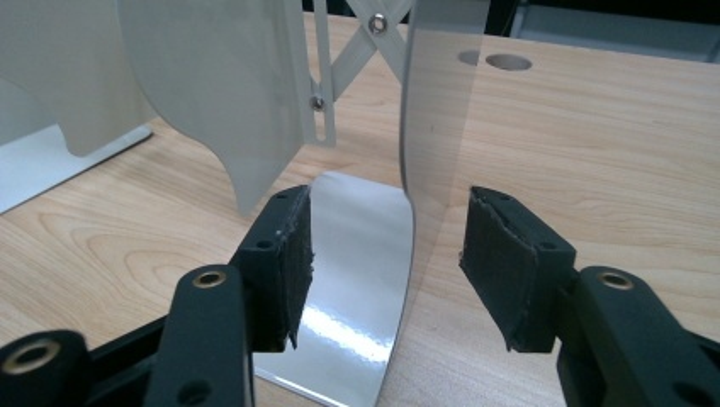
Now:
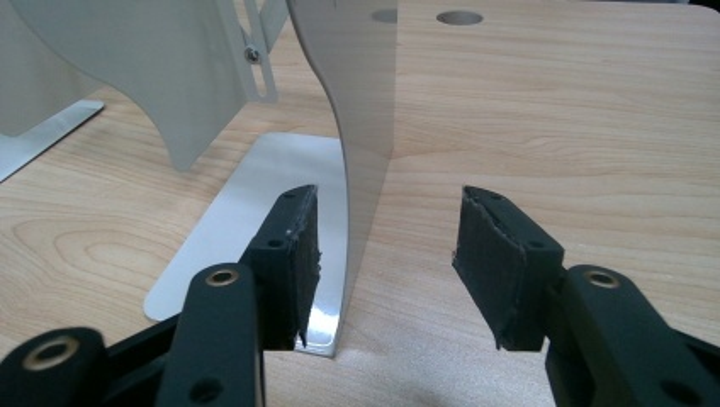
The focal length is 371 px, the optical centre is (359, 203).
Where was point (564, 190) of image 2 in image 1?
[616, 259]
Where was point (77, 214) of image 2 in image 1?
[144, 233]
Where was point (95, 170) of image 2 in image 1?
[161, 189]
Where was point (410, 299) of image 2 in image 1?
[463, 358]
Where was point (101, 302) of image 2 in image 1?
hidden
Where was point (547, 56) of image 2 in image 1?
[597, 112]
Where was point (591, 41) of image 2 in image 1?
[642, 99]
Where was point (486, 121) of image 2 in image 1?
[537, 176]
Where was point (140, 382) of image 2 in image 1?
on the gripper
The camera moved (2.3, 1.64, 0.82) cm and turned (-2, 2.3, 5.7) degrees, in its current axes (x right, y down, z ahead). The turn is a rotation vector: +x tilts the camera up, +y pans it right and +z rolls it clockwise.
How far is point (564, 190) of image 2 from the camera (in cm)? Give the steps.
Match in image 1: (616, 259)
Lens distortion: small
Without the rotation = (616, 259) rotated by (2, -2.3, -5.7) degrees = (597, 220)
Disparity in x = 597 - 564 = 33 px
Pixels from centre = 597 - 359 = 238 px
Depth = (focal length × move right - pixels from centre × move ahead) / disparity = (371 × 2.3 - 238 × 0.82) / 33 = (853.3 - 195.16) / 33 = 658.14 / 33 = 19.9 cm
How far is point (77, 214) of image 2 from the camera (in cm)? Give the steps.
Match in image 1: (144, 233)
Lens distortion: small
Without the rotation = (144, 233) rotated by (2, -2.3, -5.7) degrees = (128, 243)
Disparity in x = 128 - 77 = 51 px
Pixels from centre = 128 - 359 = -231 px
Depth = (focal length × move right - pixels from centre × move ahead) / disparity = (371 × 2.3 - (-231) × 0.82) / 51 = (853.3 - (-189.42)) / 51 = 1042.72 / 51 = 20.4 cm
